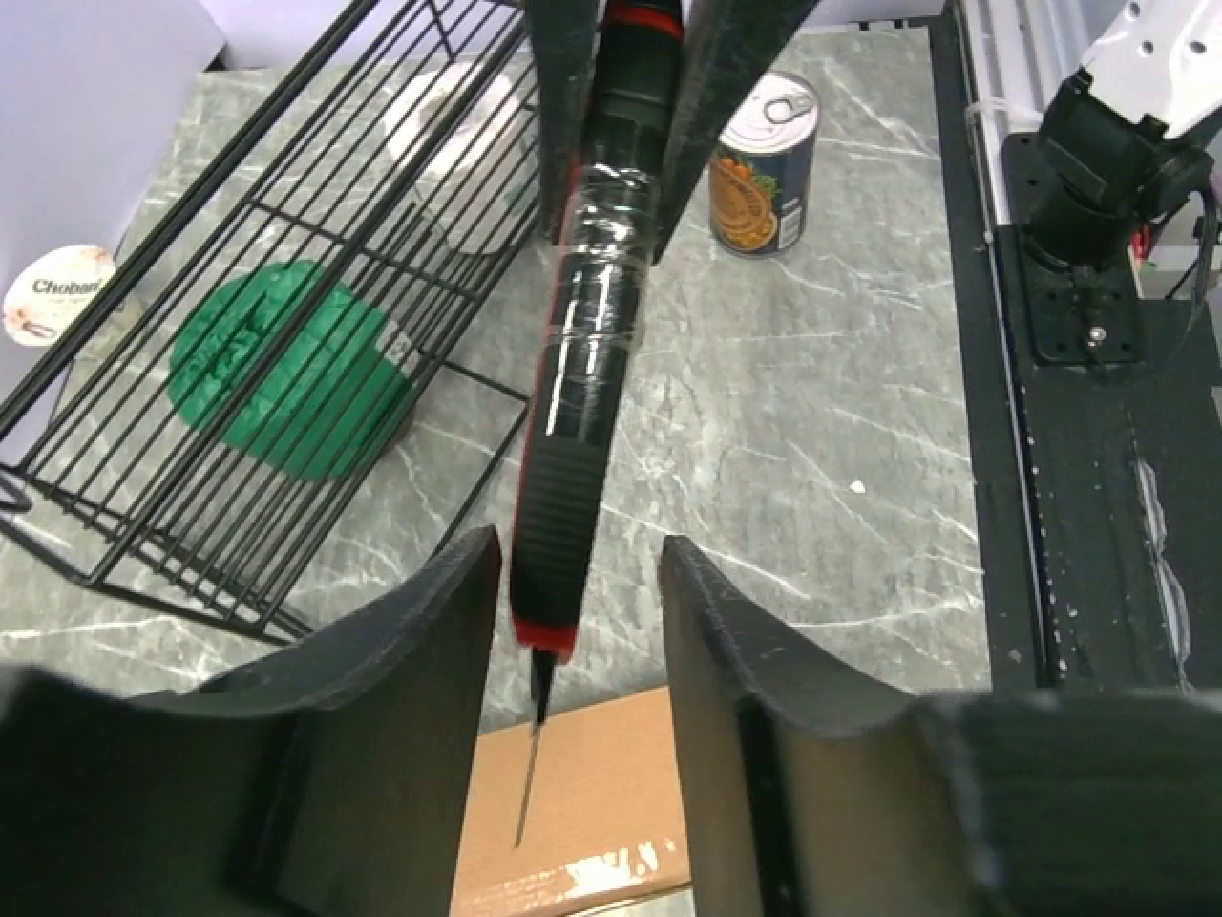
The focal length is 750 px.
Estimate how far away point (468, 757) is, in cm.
11.9
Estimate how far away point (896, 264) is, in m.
0.550
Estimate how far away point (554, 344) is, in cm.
14.0
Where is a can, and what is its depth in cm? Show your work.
Location: (766, 144)
Endpoints: (749, 254), (774, 71)
Size in the image = sqrt((774 - 749)**2 + (254 - 71)**2) = 185 px
Physical size ~ 12.3 cm
Distance = focal length * physical size / size in the image = 750 * 12.3 / 185 = 49.9 cm
